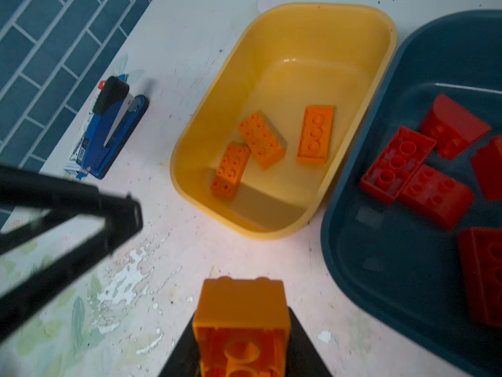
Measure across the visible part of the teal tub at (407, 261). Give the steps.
Physical size ≈ 23.8 cm
Edge pixels: (429, 22), (429, 350)
Size in the image = 350 - 22 = 328 px
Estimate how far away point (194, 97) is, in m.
0.351
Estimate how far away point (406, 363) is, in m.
0.174
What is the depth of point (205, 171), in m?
0.281
